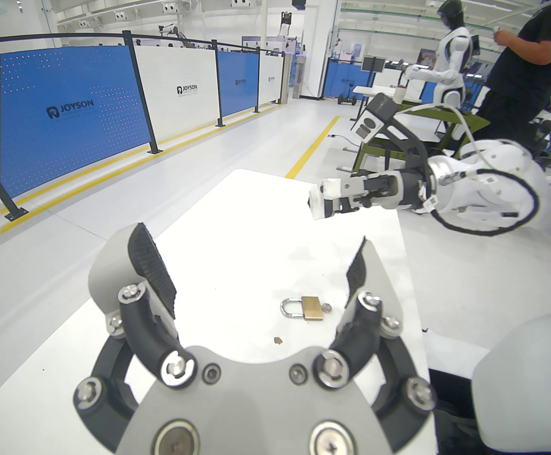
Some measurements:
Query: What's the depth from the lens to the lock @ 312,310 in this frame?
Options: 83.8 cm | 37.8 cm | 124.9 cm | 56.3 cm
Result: 37.8 cm
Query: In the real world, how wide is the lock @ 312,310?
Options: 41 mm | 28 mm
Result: 41 mm
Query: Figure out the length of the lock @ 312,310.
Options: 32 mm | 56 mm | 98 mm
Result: 98 mm
